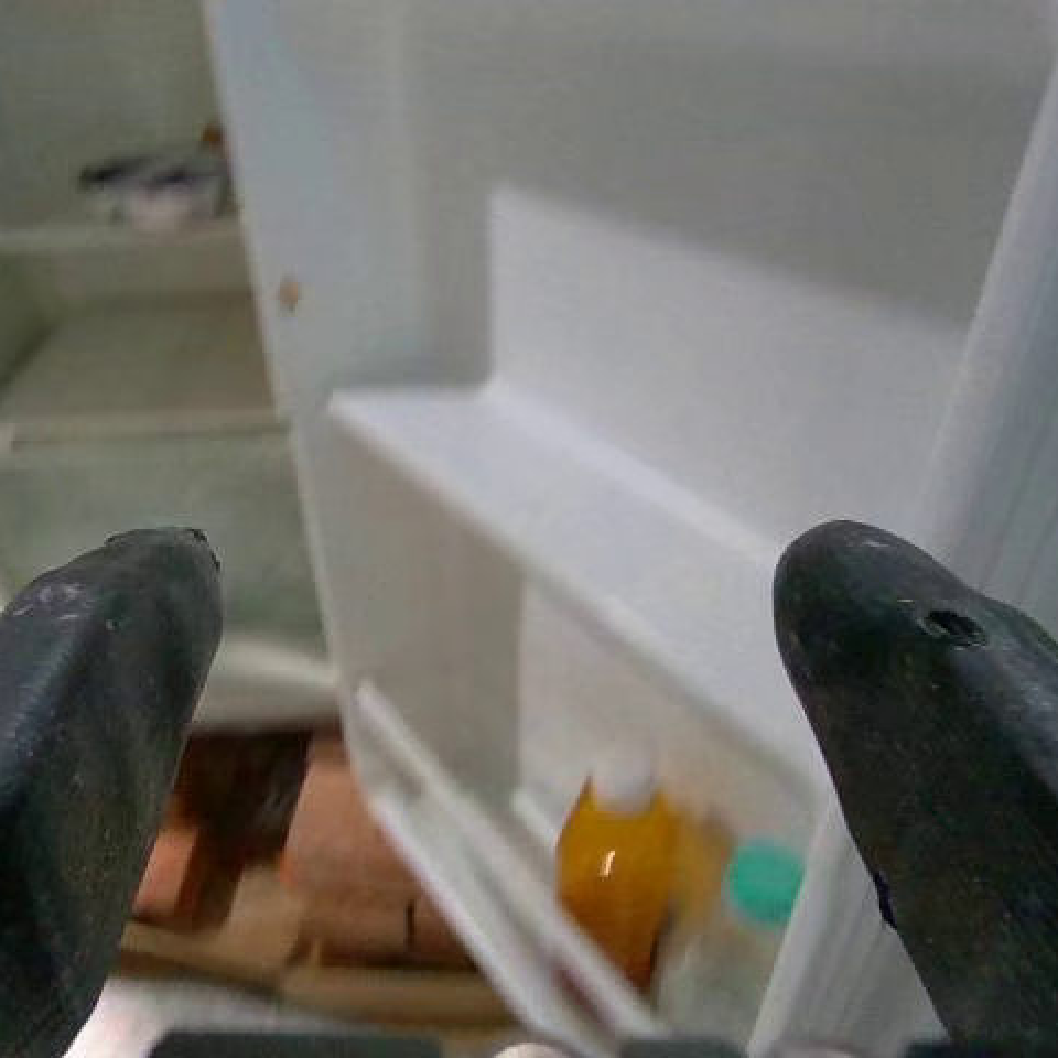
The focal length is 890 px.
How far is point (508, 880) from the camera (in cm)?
52.0
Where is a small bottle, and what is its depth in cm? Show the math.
Location: (618, 849)
Opposite edges: (558, 858), (674, 875)
Apparent size = √((674 - 558)² + (875 - 858)²) = 117 px
Actual size ≈ 5.5 cm
Depth = focal length × actual size / apparent size = 890 × 5.5 / 117 = 41.8 cm
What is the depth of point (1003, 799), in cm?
6.5
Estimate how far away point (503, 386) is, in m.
0.41
